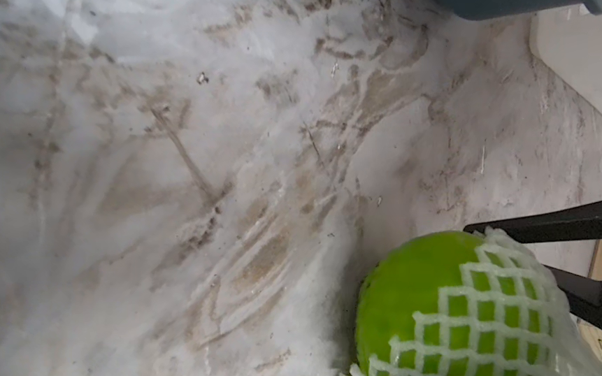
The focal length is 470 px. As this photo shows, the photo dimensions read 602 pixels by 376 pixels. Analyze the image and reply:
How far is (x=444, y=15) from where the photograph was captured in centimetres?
25.2

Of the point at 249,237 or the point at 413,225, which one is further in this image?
the point at 413,225

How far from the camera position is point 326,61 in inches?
7.37

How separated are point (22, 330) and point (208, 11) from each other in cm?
9.9

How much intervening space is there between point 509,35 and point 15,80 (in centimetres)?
28.8

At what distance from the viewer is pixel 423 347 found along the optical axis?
163 mm

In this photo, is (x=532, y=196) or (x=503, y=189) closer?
(x=503, y=189)

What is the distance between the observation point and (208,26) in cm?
14.7

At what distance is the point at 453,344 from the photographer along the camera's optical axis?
16.2 centimetres

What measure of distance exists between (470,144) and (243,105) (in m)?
0.169

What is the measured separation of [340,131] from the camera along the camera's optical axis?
0.194 m

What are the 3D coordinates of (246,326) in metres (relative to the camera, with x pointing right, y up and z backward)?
(-0.019, -0.046, -0.158)

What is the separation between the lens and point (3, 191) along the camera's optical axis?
0.104 metres

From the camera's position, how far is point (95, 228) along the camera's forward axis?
0.120 m

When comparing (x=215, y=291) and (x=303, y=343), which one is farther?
(x=303, y=343)

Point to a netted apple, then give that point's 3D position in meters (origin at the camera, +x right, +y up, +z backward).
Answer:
(440, 314), at (0.048, -0.042, -0.165)

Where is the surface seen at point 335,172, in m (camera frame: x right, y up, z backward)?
(0.013, 0.004, -0.193)

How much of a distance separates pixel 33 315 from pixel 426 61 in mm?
202
